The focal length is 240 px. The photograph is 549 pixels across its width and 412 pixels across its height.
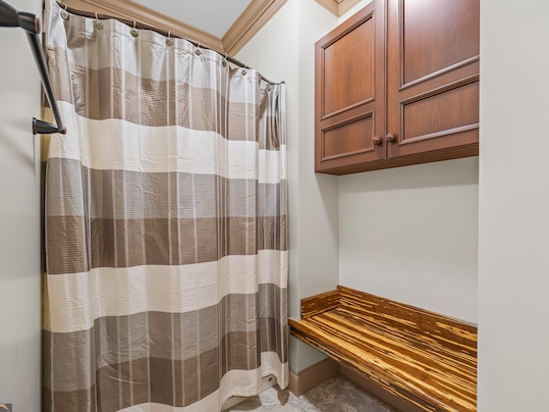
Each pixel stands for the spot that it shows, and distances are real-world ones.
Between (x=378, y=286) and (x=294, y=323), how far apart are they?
53 centimetres

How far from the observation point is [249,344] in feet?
4.09

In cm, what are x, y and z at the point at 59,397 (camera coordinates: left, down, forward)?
(72, 64, 81)

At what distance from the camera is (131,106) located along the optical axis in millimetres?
979

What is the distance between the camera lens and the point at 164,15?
5.65 ft

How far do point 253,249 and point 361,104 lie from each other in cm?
91

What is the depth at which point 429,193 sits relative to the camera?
1.22 m

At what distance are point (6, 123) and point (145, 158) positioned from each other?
1.78 feet

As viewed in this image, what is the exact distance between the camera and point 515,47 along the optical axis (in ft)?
1.90

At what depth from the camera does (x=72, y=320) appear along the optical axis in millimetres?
807

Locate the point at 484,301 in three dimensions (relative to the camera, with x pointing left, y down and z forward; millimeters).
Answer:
(-533, 242, 621)

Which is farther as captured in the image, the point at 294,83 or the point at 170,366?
the point at 294,83

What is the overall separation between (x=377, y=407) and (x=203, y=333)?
102 cm

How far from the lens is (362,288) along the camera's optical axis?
148cm

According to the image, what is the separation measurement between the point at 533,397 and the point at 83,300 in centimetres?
127

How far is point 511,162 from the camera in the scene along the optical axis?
1.90 ft

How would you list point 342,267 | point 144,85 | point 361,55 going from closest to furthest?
point 144,85
point 361,55
point 342,267

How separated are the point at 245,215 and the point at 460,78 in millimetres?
1040

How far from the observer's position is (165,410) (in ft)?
3.32

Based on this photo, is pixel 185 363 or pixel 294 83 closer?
pixel 185 363

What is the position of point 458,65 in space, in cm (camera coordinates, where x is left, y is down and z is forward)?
(-67, -51, 89)

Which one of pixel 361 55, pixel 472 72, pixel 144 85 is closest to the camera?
pixel 472 72

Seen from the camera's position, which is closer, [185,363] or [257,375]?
[185,363]
